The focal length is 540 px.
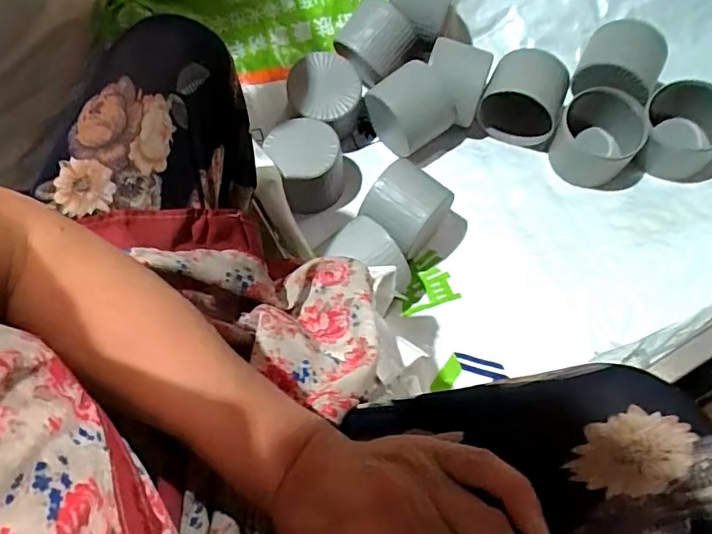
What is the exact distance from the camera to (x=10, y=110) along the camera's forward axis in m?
0.785

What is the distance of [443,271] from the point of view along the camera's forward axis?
28.10 inches

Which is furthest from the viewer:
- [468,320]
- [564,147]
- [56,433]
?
[564,147]

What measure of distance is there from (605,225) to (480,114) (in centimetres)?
22.9

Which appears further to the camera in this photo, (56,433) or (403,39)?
(403,39)

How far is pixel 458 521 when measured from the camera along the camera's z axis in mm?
227

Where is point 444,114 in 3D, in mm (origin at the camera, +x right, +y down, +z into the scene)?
(125, -214, 758)

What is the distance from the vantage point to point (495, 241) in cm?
71.5

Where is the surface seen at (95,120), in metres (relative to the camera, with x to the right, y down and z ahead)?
(-0.192, -0.108, 0.399)

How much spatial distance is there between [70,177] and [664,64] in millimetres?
747

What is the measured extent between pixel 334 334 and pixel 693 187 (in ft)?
1.913

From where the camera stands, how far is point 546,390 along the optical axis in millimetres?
272

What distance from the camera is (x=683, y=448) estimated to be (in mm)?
230

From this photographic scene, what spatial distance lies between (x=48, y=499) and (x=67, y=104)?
0.739m

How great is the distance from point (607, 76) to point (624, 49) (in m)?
0.055

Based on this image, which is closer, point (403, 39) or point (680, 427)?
point (680, 427)

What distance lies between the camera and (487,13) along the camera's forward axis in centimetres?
83.0

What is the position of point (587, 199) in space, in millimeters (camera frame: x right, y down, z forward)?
(319, -93, 745)

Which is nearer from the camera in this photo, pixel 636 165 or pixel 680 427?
pixel 680 427

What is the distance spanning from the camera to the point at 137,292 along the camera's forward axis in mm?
289

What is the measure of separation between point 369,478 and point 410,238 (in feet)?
1.419

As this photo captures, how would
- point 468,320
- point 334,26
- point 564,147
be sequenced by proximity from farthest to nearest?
point 334,26, point 564,147, point 468,320

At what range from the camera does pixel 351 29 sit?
738mm
